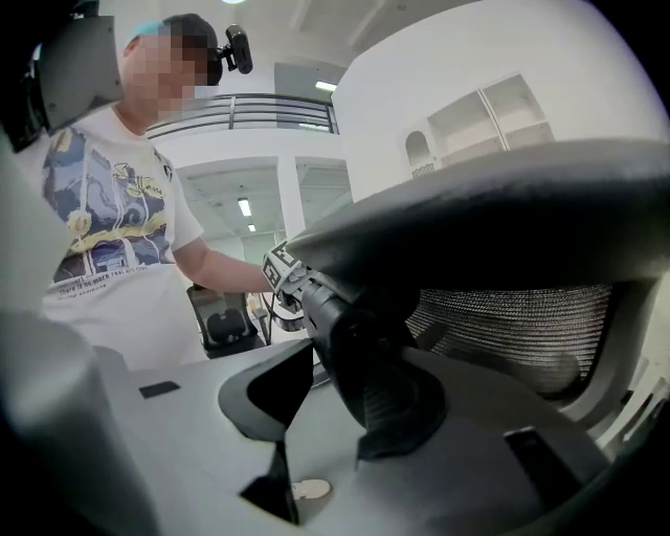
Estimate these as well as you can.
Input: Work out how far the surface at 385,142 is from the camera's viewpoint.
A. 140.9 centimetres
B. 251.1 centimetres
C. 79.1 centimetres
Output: A
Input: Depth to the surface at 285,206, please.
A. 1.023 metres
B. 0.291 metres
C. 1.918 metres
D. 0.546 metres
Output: C
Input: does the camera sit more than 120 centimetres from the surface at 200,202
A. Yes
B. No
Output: A
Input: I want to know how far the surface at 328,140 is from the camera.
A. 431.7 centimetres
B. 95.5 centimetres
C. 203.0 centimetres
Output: C
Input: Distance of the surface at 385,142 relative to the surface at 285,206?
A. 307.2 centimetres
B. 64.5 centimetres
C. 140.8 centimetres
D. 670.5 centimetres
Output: C
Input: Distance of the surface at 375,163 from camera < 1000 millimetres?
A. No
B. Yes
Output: A
